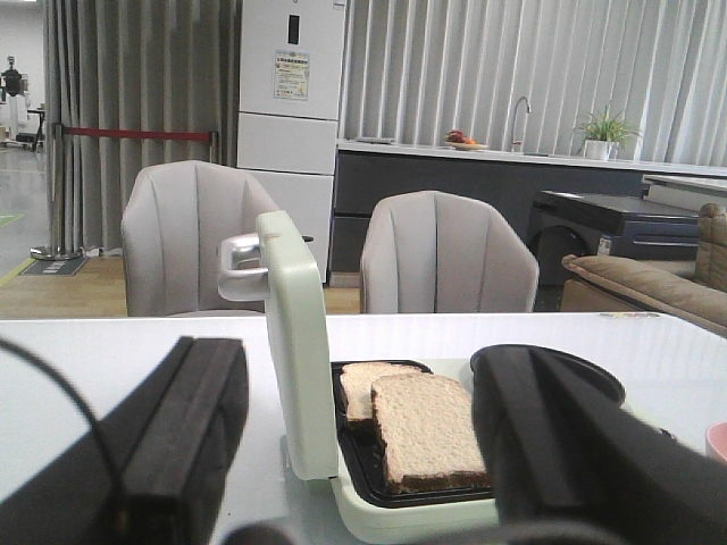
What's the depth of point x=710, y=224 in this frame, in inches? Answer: 70.6in.
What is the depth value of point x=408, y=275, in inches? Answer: 58.5in.
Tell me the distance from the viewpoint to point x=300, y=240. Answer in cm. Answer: 44.3cm.
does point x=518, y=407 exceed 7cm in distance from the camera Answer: Yes.
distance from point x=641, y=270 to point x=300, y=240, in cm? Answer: 162.1cm.
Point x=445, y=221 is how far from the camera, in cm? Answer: 153.0cm.
